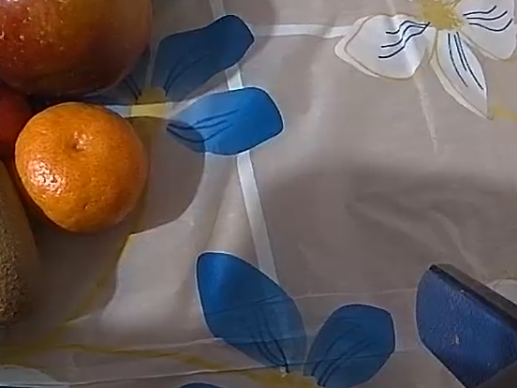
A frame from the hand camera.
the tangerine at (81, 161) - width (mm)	42
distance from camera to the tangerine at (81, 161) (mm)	221
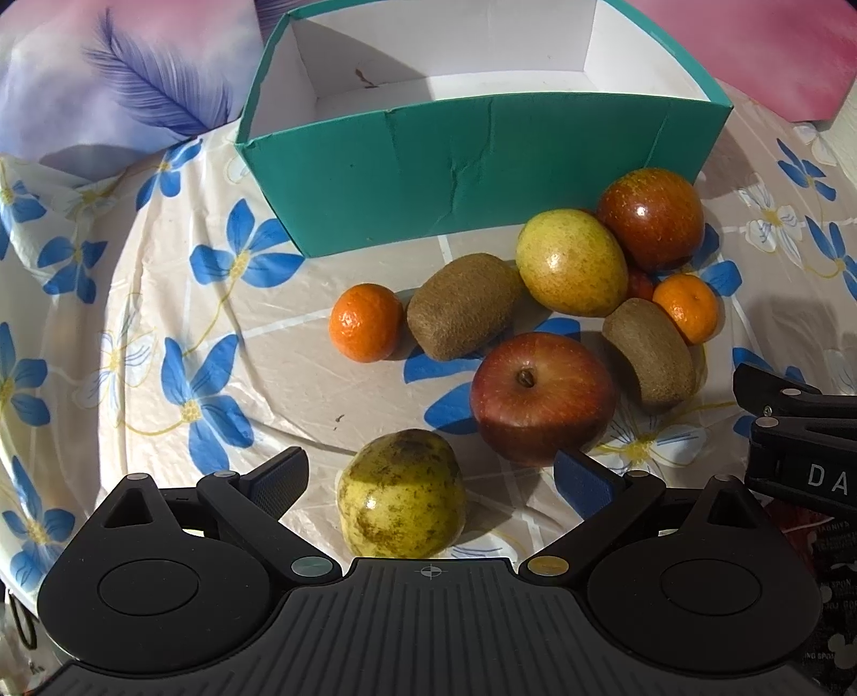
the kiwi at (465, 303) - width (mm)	46
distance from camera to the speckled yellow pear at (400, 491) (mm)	154
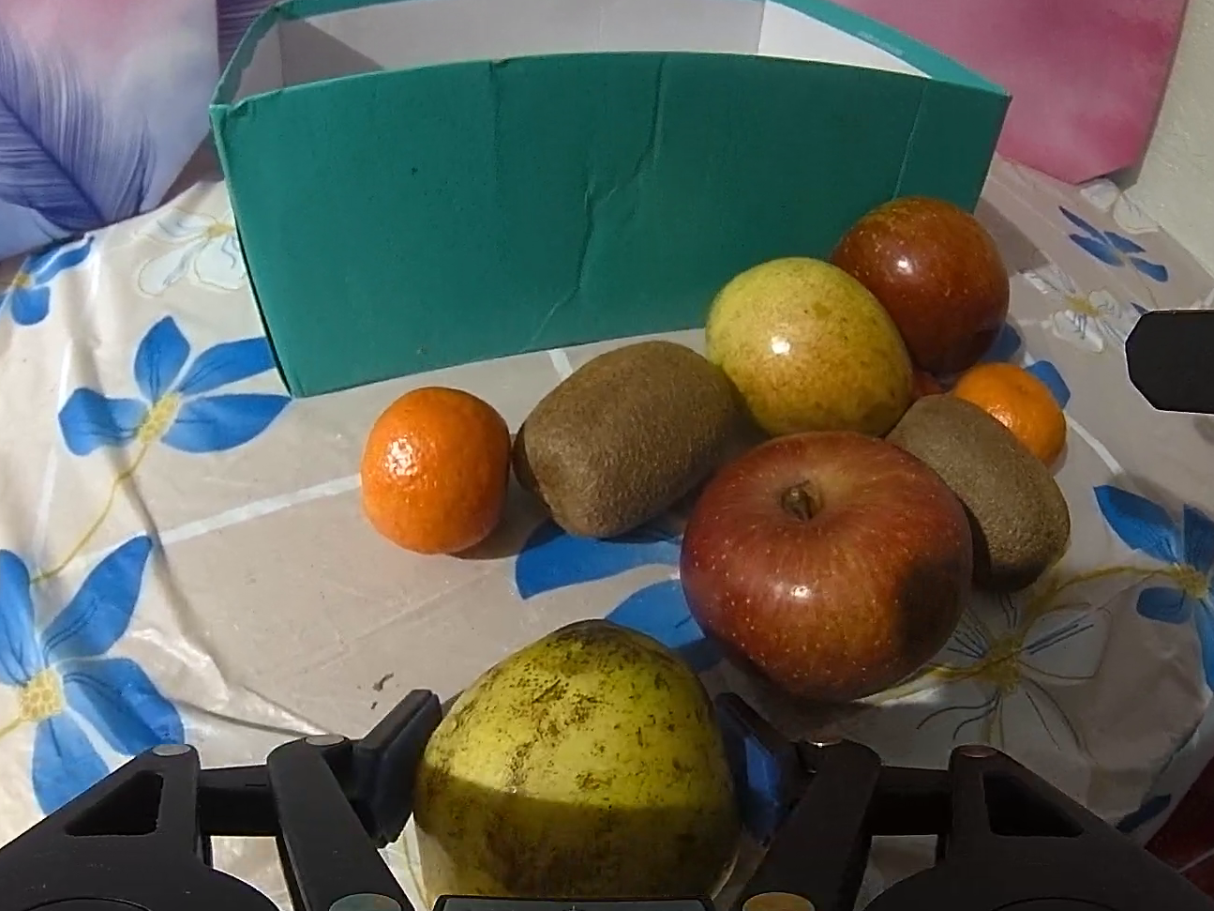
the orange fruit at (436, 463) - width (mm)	37
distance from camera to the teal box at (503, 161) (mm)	180
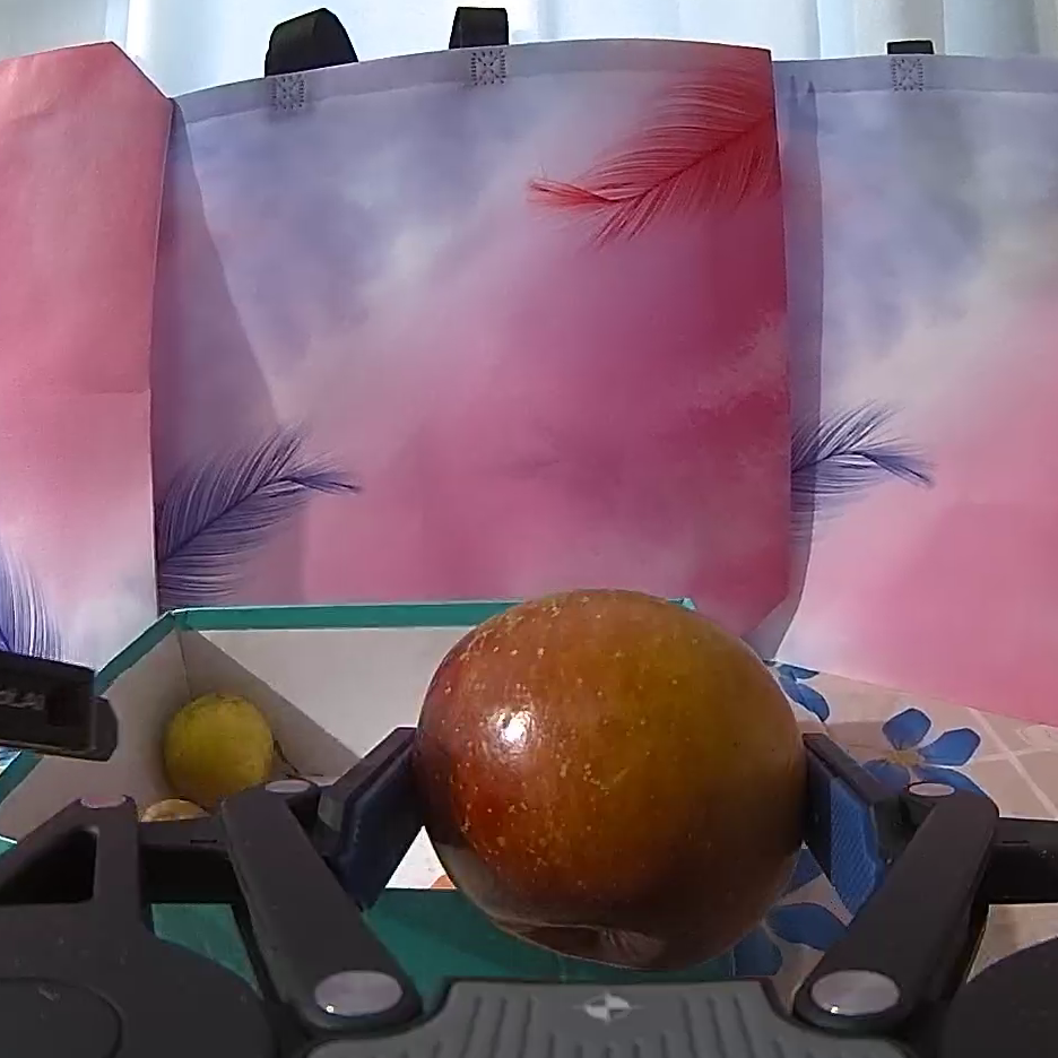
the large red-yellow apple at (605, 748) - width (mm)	56
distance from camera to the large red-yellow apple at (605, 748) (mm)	104
